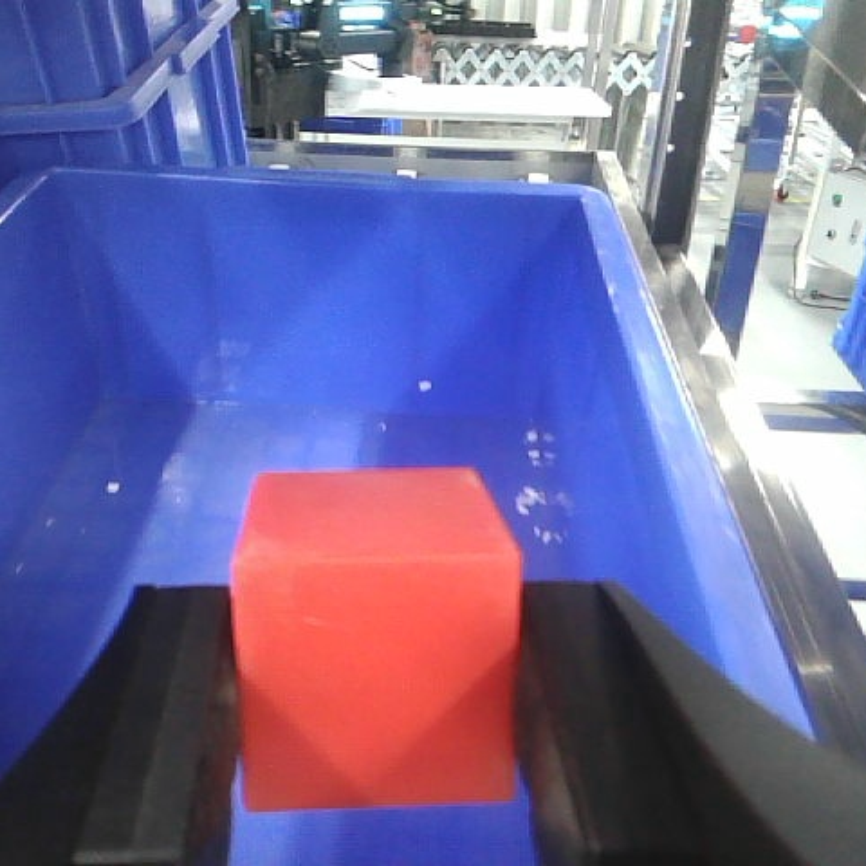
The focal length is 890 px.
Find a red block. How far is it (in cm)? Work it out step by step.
Location: (377, 632)
Edges: (233, 643), (518, 634)
Size in the image = sqrt((518 - 233)**2 + (643 - 634)**2) = 285 px
Real size ~ 3.4 cm
Depth = focal length * real size / size in the image = 890 * 3.4 / 285 = 10.6 cm
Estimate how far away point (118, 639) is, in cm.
10.1
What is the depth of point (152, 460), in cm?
57.8
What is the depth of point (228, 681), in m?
0.101
